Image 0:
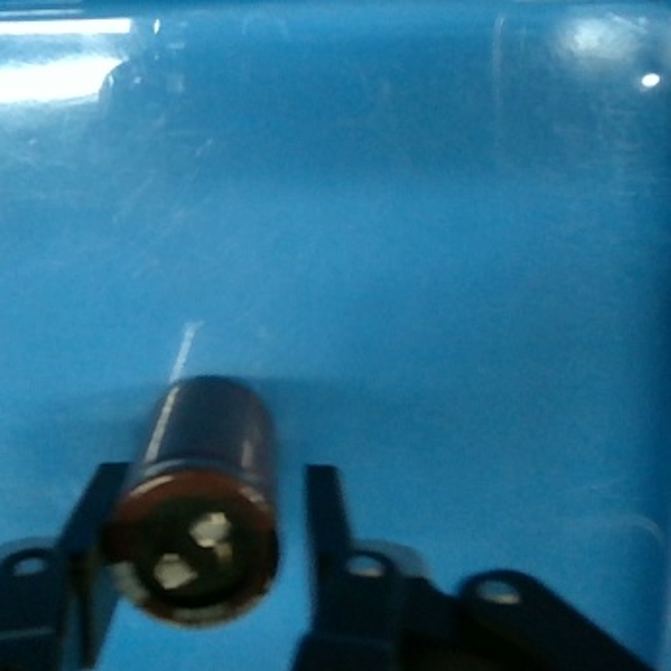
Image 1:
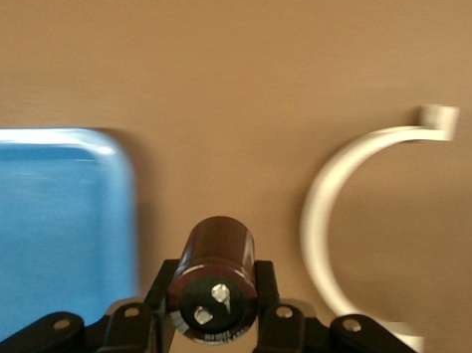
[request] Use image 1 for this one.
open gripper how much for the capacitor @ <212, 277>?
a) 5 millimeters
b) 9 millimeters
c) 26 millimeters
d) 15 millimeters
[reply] c) 26 millimeters
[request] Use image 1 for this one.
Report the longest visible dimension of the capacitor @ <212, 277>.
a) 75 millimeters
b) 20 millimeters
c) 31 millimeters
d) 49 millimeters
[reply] d) 49 millimeters
